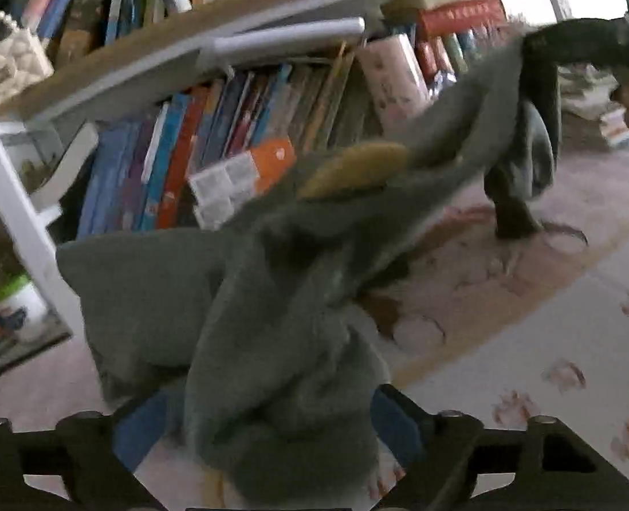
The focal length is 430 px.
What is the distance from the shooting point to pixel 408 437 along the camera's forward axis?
10.4 cm

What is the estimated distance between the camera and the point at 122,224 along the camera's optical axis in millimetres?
577

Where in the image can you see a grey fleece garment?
(269,306)

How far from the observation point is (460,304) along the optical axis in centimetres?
30.3

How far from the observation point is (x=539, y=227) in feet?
1.181

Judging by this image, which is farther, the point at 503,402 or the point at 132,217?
the point at 132,217

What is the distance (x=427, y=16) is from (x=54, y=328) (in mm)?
795

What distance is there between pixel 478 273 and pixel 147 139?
469mm

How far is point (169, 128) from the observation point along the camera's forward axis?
1.844ft

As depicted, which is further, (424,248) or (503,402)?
(424,248)

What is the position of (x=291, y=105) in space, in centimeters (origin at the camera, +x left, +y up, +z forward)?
(3.1, 22.3, 60.9)

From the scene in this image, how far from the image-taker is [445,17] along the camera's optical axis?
64.5 centimetres

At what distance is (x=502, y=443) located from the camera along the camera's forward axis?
3.06 inches

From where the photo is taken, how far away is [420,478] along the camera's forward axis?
0.216 ft

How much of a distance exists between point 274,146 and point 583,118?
1.360 feet

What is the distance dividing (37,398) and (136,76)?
0.517 metres

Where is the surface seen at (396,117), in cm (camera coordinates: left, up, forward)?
(-11.9, 19.7, 58.3)
